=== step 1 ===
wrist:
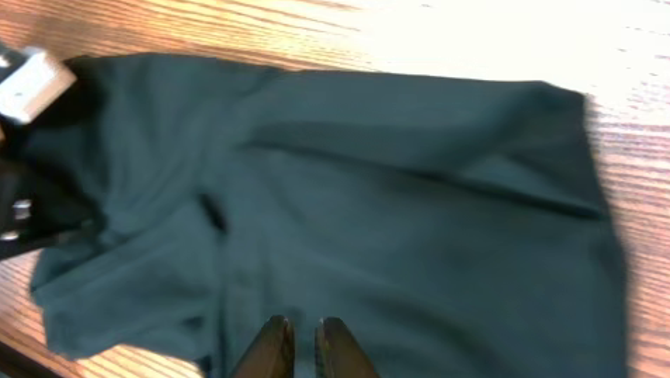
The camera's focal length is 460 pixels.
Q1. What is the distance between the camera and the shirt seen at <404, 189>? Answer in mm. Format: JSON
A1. {"result_mm": 253}

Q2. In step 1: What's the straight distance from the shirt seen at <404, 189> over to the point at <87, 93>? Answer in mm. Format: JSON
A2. {"result_mm": 238}

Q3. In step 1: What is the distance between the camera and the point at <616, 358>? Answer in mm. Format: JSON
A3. {"result_mm": 232}

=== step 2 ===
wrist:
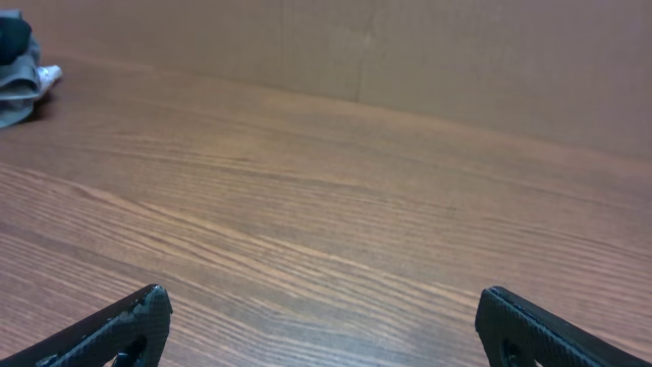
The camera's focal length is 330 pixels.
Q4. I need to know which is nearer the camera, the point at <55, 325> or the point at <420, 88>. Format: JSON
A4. {"result": "point at <55, 325>"}

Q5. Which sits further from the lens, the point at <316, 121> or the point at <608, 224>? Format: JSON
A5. {"result": "point at <316, 121>"}

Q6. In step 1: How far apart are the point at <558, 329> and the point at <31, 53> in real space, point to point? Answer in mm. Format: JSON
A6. {"result_mm": 321}

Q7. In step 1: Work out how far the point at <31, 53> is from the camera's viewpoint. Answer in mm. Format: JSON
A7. {"result_mm": 245}

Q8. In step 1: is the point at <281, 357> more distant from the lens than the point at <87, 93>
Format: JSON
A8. {"result": false}

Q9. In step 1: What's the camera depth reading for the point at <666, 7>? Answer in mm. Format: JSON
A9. {"result_mm": 204}

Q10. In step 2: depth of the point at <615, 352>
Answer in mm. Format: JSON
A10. {"result_mm": 58}

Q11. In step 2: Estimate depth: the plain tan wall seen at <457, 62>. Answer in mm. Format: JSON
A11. {"result_mm": 530}

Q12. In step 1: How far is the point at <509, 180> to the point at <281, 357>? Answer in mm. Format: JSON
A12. {"result_mm": 187}

